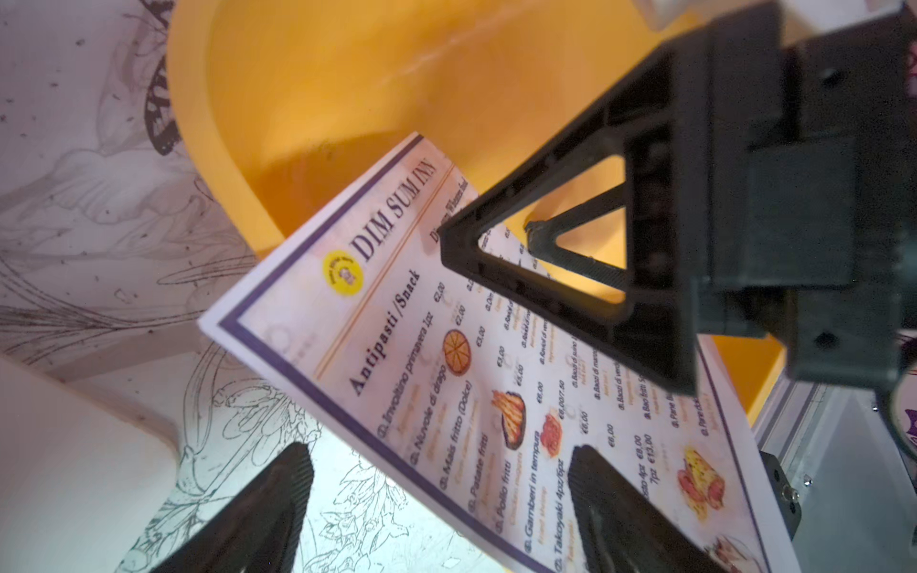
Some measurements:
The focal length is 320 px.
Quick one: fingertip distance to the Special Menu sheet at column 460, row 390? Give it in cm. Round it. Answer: 2
